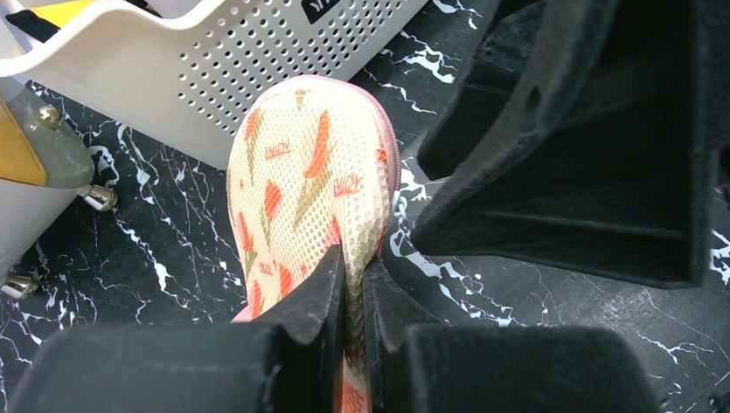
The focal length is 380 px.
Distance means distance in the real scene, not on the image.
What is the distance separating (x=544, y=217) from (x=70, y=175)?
0.383 meters

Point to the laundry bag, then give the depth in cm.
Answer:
[311, 171], 15.9 cm

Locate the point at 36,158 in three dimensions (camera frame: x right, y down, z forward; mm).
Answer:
(-266, -39, 299)

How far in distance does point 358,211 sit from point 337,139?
36 millimetres

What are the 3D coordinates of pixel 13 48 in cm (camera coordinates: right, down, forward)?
(-21.0, -9.5, 22.1)

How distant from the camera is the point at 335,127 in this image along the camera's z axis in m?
0.148

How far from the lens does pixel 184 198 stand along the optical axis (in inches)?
14.61

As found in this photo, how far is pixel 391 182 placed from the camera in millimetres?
133

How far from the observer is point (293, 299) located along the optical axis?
91mm

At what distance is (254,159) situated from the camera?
0.193m

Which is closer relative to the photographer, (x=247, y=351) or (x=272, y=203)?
(x=247, y=351)

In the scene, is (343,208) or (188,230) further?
(188,230)

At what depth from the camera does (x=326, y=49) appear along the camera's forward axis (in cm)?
29.4

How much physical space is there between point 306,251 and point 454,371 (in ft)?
0.441

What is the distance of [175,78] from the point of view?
23.0 cm

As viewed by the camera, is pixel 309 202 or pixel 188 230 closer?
pixel 309 202

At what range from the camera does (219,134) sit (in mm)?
293

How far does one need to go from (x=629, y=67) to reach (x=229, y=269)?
333mm
